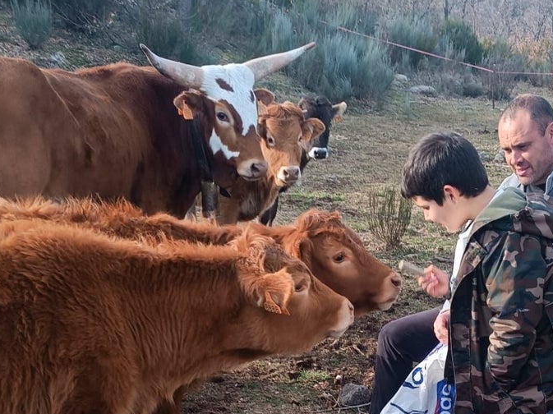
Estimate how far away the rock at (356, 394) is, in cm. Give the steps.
Edge pixels: (338, 395), (370, 395)
Physical size ≈ 20.4 cm
Size in the image = 370 − 338 = 32 px
Focal length ≈ 760 px
Distance from the camera = focal length × physical size ÷ size in the image = 760 × 20.4 ÷ 32 = 484.5 cm
